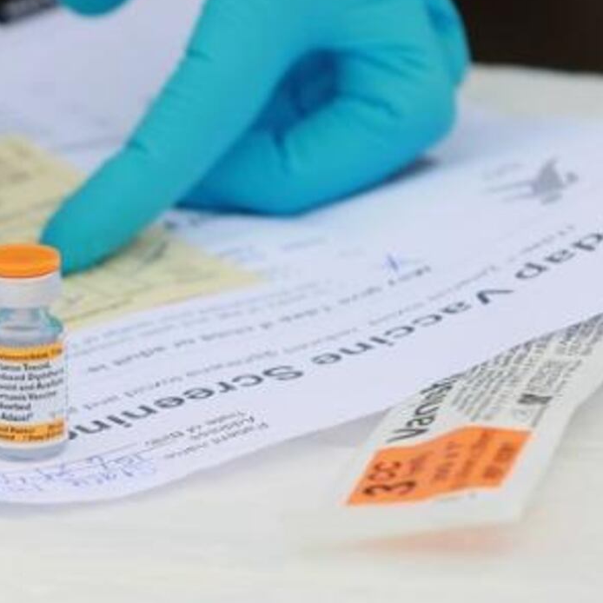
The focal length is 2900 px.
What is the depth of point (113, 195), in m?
0.614
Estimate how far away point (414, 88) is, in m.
0.646
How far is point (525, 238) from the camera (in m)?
0.591
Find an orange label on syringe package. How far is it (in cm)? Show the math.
Position in the image: (440, 466)
Endpoints: (352, 491), (528, 438)
Apparent size = sqrt((528 - 352)^2 + (491 - 438)^2) = 184 px
Actual size: about 3.1 cm
Distance from the camera = focal length * actual size / apparent size = 2900 * 3.1 / 184 = 48.9 cm
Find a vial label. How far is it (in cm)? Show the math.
Position in the image: (26, 394)
Endpoints: (25, 447), (28, 347)
Apparent size = sqrt((28 - 25)^2 + (447 - 347)^2) = 100 px
Actual size: about 1.8 cm
Distance from the camera = focal length * actual size / apparent size = 2900 * 1.8 / 100 = 52.2 cm
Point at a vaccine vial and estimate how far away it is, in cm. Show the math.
Position in the image: (23, 353)
Endpoints: (19, 244), (28, 459)
Apparent size = sqrt((28 - 19)^2 + (459 - 244)^2) = 215 px
Actual size: about 3.8 cm
Distance from the camera = focal length * actual size / apparent size = 2900 * 3.8 / 215 = 51.3 cm
